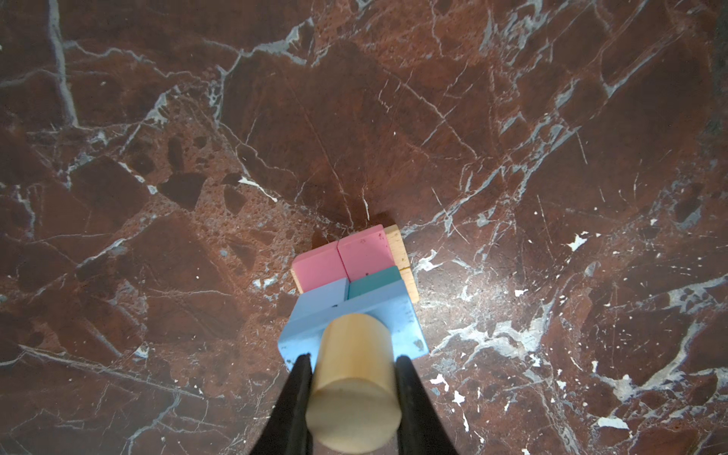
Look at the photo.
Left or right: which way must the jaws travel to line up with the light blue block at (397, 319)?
Right
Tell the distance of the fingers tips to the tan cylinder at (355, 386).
19 millimetres
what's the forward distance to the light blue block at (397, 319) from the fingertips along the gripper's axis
18 millimetres
